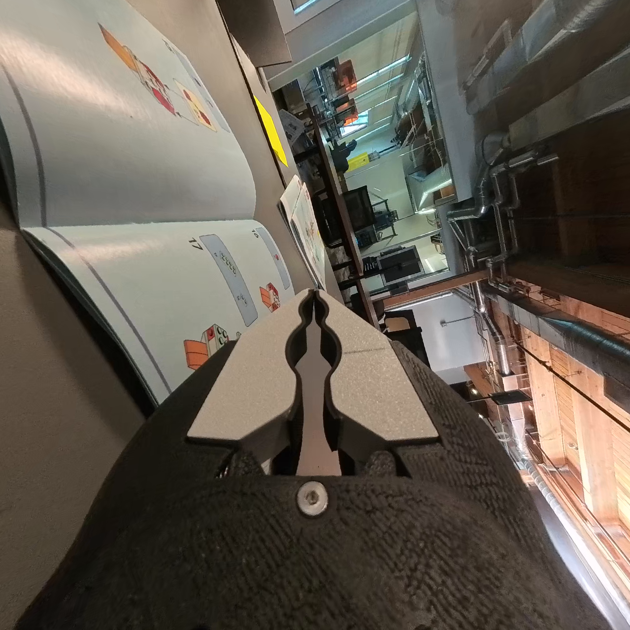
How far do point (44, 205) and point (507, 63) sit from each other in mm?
4456

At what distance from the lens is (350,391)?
3.01 inches

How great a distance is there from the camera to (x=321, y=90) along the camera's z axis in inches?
191.27

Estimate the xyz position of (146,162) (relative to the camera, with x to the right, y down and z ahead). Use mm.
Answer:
(-70, -64, 110)

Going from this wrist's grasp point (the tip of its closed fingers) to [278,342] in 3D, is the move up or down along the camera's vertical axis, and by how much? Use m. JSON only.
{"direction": "down", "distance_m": 0.023}

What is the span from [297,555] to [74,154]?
4.74 inches

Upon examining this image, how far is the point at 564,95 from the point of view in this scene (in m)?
2.392

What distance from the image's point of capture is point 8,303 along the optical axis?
0.067 metres

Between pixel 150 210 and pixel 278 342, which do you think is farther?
pixel 150 210

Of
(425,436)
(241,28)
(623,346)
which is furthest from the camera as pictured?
(623,346)

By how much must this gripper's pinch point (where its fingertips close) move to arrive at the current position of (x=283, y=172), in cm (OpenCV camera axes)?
(-4.7, -20.2, 24.7)

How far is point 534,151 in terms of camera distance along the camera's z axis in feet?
9.791

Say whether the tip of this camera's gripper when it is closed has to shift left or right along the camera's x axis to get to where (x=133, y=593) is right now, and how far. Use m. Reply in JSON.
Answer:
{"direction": "left", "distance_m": 0.027}

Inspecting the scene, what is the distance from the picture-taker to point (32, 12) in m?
0.079

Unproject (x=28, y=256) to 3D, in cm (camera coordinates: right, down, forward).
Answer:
(-7.9, -1.6, 7.3)

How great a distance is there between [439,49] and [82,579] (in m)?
5.772

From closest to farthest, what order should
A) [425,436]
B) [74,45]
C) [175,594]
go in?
[175,594], [425,436], [74,45]

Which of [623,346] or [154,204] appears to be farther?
[623,346]

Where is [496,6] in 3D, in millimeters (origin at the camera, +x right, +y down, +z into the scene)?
(2259, -3828, 3282)

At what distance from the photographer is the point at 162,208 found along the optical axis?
0.123 m

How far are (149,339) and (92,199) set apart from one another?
0.168 ft

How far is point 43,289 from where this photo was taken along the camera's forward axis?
0.243ft

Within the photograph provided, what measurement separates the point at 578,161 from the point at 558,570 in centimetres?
460.3

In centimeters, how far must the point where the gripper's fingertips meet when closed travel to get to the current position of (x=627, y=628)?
693.0

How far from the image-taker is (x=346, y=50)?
453.4 centimetres

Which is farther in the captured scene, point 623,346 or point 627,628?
point 627,628

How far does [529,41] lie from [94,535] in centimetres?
410.3
